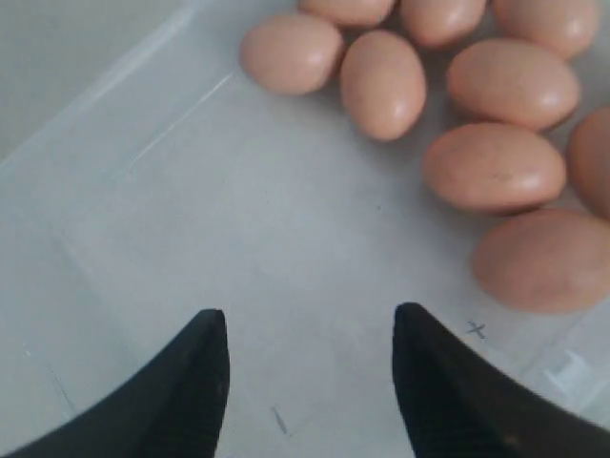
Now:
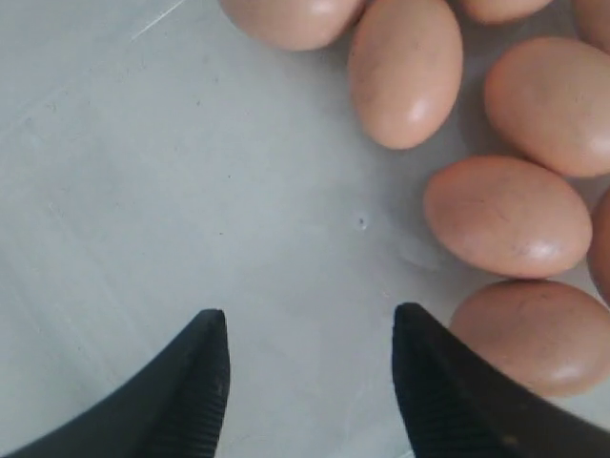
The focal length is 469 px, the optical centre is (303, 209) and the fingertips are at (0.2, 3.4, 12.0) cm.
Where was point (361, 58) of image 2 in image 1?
[346, 77]
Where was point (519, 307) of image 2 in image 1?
[522, 230]
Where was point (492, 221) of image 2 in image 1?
[477, 164]
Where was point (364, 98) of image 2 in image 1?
[354, 101]
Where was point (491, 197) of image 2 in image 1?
[471, 147]
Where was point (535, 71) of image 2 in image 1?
[477, 60]
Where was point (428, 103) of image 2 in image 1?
[403, 96]
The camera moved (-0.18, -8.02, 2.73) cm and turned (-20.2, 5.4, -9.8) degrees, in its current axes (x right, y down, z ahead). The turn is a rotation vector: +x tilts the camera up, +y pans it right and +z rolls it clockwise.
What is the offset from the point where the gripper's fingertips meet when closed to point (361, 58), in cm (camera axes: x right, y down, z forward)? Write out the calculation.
In image 1: (346, 77)
Lens distortion: small
Corrected for the turn = (346, 77) rotated by (20.2, -5.4, 9.8) degrees = (347, -120)
Parallax in y = -120 - 58 = -178 px
Pixels from centre = -120 - 209 = -329 px
Depth = (focal length * move down - pixels from centre * move ahead) / parallax = (469 * (-8.02) - (-329) * 2.73) / (-178) = (-3761.38 - (-898.17)) / (-178) = -2863.21 / (-178) = 16.1 cm
Right of the camera = (x - centre x) * depth / focal length = (361 - 303) * 16.1 / 469 = 2.0 cm
Down from the camera = (y - centre y) * depth / focal length = (58 - 209) * 16.1 / 469 = -5.2 cm
Offset = (right, down, depth) - fingertips = (2.0, -5.2, 16.1) - (0.2, 3.4, 12.0) = (1.8, -8.6, 4.1) cm
Between the fingers? no
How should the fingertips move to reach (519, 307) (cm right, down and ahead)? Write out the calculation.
In image 1: (522, 230)
Lens distortion: small
Corrected for the turn = (522, 230) rotated by (20.2, -5.4, 9.8) degrees = (484, 97)
Parallax in y = 97 - 307 = -210 px
Pixels from centre = 97 - 209 = -112 px
Depth = (focal length * move down - pixels from centre * move ahead) / parallax = (469 * (-8.02) - (-112) * 2.73) / (-210) = (-3761.38 - (-305.76)) / (-210) = -3455.62 / (-210) = 16.5 cm
Right of the camera = (x - centre x) * depth / focal length = (519 - 303) * 16.5 / 469 = 7.6 cm
Down from the camera = (y - centre y) * depth / focal length = (307 - 209) * 16.5 / 469 = 3.4 cm
Offset = (right, down, depth) - fingertips = (7.6, 3.4, 16.5) - (0.2, 3.4, 12.0) = (7.4, 0.0, 4.5) cm
Between the fingers? no
